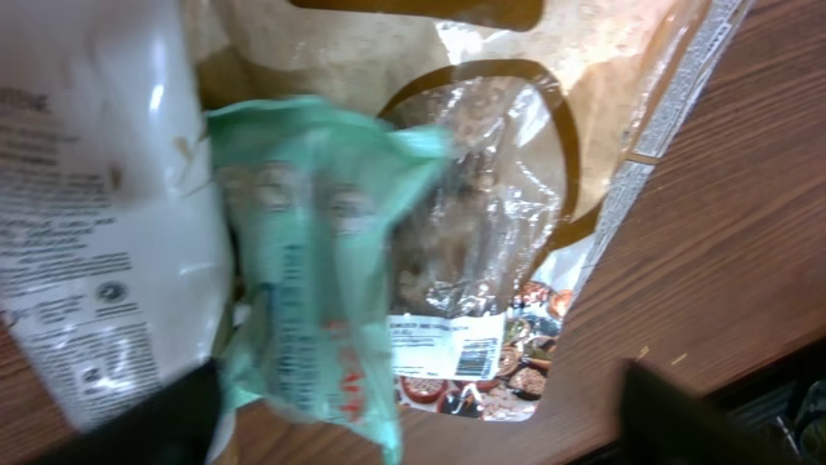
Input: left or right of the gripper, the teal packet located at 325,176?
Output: left
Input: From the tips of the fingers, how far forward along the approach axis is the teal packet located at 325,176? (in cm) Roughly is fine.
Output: ~4 cm
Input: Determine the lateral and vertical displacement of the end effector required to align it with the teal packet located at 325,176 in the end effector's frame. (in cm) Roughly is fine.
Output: left 2 cm / up 3 cm
